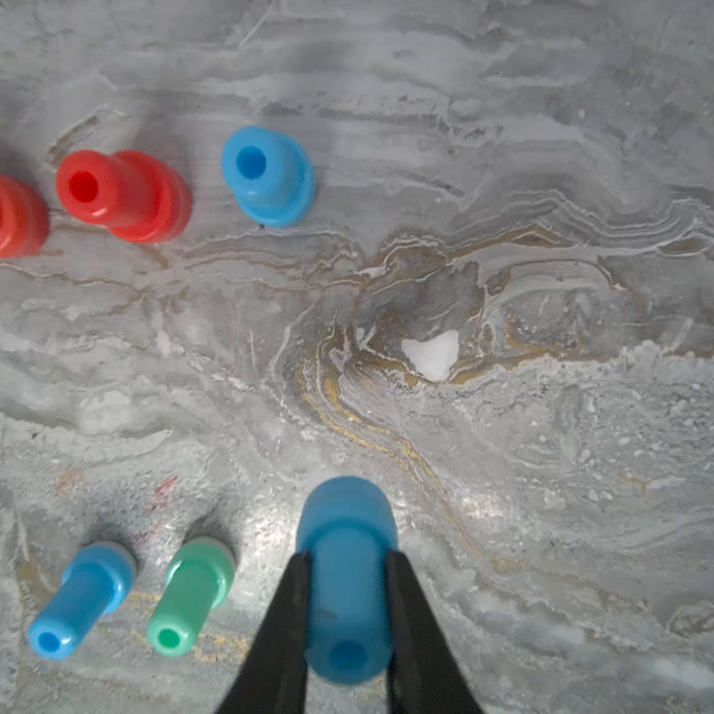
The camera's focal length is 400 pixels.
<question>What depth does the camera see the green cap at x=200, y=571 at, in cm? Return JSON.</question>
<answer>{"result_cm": 15.4}</answer>
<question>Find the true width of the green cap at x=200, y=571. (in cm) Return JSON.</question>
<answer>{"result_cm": 1.9}</answer>
